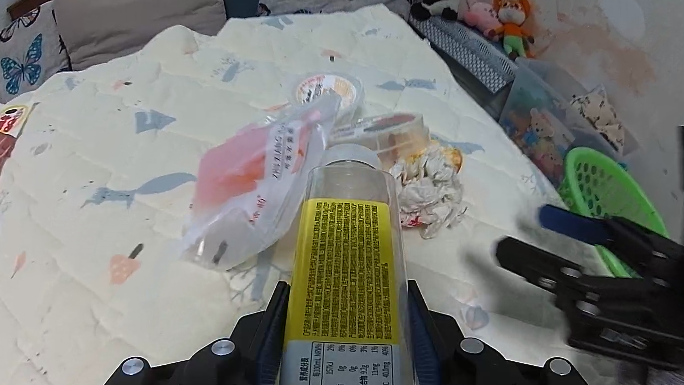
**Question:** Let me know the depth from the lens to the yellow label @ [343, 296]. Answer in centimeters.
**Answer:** 10.1 centimeters

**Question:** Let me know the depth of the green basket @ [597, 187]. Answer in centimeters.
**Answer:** 39.6 centimeters

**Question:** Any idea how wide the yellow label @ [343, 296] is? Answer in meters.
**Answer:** 0.035 meters

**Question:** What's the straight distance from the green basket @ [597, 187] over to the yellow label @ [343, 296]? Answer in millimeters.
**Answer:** 527 millimeters

